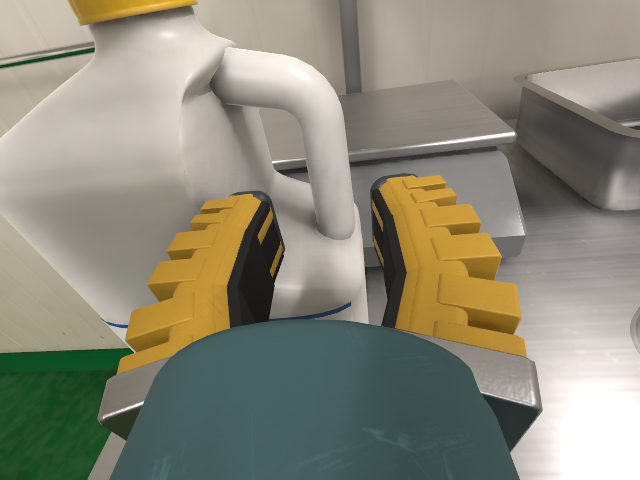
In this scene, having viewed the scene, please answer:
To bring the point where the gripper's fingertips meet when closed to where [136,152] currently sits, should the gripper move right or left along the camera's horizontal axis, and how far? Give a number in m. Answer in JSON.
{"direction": "left", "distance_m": 0.068}

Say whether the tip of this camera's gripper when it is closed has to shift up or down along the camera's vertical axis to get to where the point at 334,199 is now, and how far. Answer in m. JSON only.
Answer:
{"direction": "up", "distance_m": 0.020}

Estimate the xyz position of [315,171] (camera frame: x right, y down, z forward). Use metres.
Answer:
(-0.002, -0.036, 0.163)

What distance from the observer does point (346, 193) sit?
0.172 m

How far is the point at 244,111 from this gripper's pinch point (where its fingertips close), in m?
0.099

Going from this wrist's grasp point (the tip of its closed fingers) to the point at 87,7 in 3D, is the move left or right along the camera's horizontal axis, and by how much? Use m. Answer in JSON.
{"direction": "left", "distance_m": 0.085}

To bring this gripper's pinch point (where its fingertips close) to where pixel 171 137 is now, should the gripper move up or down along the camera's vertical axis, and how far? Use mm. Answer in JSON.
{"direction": "up", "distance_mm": 34}

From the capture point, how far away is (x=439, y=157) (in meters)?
0.339

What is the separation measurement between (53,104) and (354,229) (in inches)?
6.22

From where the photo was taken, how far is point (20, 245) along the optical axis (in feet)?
3.024

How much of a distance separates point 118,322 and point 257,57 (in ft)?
0.528

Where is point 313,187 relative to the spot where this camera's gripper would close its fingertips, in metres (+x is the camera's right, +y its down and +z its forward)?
(-0.005, -0.027, 0.054)

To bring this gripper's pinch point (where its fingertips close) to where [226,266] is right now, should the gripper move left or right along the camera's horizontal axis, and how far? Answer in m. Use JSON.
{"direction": "left", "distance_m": 0.028}

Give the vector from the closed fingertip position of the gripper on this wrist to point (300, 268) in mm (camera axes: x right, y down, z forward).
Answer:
(-12, 18, 47)

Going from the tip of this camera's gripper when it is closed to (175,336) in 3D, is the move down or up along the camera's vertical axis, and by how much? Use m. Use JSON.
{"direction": "down", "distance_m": 0.025}

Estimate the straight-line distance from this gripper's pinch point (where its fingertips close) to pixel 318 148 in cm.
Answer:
5.5

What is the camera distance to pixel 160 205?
0.121m

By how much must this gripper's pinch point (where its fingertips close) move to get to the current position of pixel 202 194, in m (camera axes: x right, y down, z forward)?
(-0.048, -0.015, 0.003)

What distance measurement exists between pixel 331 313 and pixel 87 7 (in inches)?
6.38

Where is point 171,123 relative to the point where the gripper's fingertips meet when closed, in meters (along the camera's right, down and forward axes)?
(-0.055, -0.039, -0.007)
